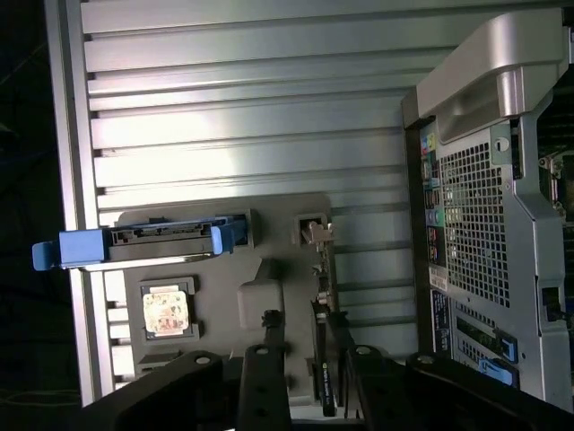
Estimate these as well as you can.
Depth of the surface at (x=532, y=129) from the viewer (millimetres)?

Approx. 214 millimetres.

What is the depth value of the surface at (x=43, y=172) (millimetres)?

Approx. 1188 millimetres.

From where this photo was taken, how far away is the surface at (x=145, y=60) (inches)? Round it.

Approx. 14 inches.

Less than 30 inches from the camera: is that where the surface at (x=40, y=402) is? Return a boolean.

False

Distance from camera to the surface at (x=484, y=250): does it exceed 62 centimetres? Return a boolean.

False

